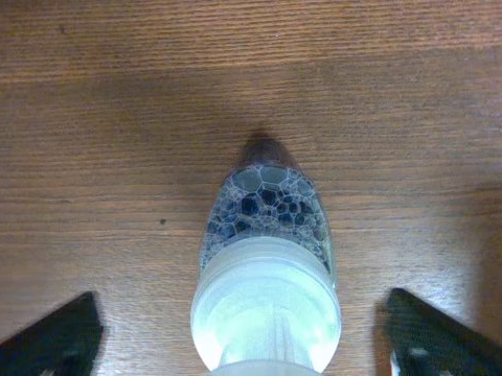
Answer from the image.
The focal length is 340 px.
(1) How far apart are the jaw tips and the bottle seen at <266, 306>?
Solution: Roughly 1.4 cm
